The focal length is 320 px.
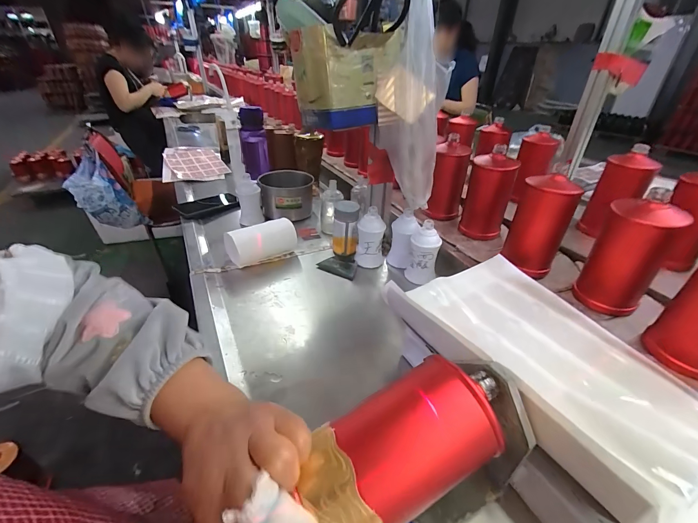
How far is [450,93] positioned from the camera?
68.67 inches

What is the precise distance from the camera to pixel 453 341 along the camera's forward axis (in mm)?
342

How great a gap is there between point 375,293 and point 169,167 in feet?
2.783

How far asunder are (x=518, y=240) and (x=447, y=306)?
0.826 feet

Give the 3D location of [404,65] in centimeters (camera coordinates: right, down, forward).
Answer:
(8.5, -30.3, 49.0)

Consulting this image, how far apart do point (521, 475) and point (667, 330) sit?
12.29 inches

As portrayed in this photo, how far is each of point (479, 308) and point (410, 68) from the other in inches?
14.95

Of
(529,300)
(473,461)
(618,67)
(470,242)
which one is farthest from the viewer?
(618,67)

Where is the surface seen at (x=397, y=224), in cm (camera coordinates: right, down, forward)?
(9.5, -7.3, 62.5)

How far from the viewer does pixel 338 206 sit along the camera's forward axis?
0.657m

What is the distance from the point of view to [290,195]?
76.2cm

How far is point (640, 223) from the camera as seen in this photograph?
44.3cm

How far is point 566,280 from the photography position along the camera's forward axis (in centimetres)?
58.3

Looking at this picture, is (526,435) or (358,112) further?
(358,112)

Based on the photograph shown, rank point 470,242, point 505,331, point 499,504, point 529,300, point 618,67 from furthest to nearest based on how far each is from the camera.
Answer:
point 618,67 → point 470,242 → point 529,300 → point 505,331 → point 499,504

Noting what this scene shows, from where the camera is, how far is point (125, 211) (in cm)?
122.9

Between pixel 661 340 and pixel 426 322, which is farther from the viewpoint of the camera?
pixel 661 340

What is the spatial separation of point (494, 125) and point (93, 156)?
54.86 inches

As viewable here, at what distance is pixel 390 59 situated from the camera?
1.604ft

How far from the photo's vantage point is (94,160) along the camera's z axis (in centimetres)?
114.3

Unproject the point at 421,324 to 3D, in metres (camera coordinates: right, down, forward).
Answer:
(0.084, 0.072, 0.366)

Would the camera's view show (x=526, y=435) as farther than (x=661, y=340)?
No

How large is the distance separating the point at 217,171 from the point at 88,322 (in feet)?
2.987
